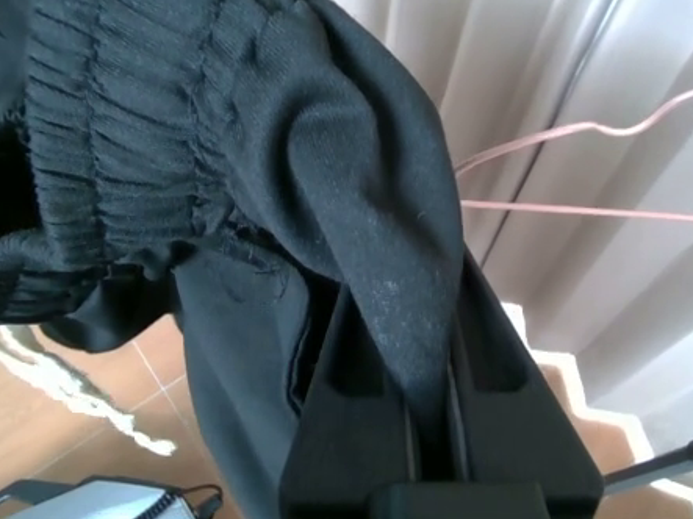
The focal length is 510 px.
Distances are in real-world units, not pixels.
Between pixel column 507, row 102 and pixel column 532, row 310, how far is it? About 21.4in
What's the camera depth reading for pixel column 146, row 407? About 46.4in
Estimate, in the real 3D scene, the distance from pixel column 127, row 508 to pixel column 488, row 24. About 40.5in
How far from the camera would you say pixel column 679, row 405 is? About 39.2in
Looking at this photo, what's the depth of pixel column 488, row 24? About 33.1in
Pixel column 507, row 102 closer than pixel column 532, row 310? Yes
